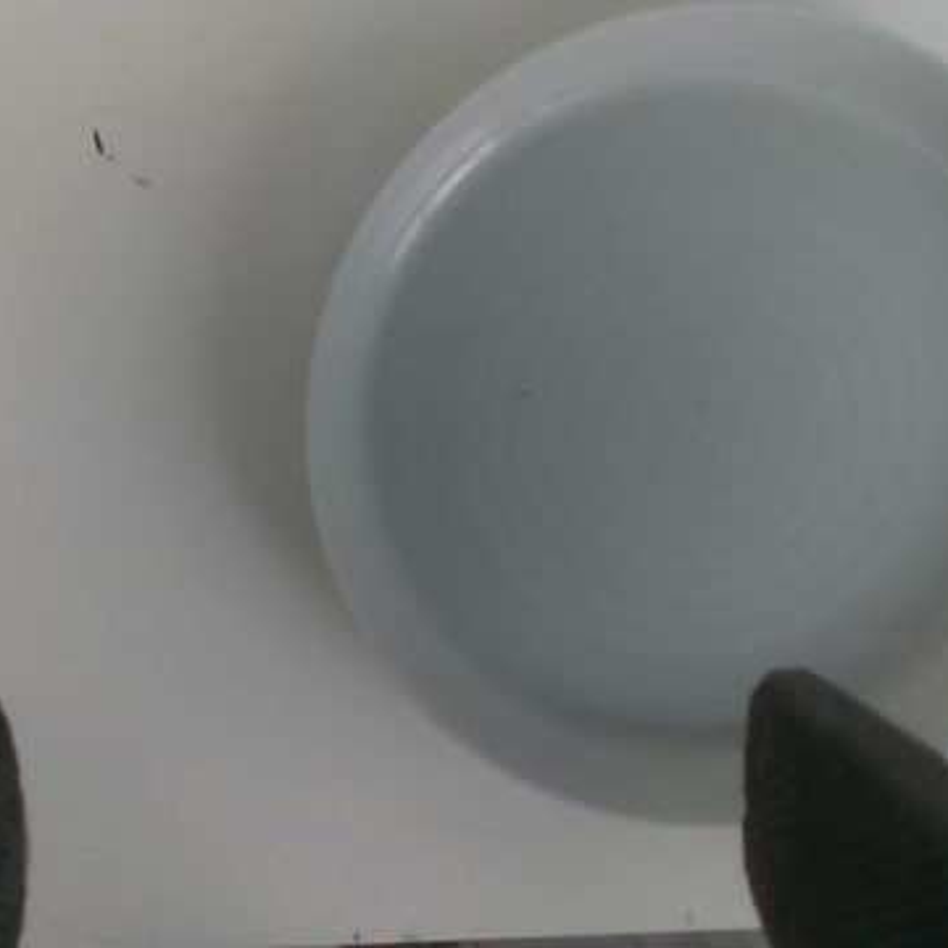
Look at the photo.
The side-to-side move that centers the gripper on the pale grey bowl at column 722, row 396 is 3.1 inches right.
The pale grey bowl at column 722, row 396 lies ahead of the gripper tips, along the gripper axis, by 6.2 inches.
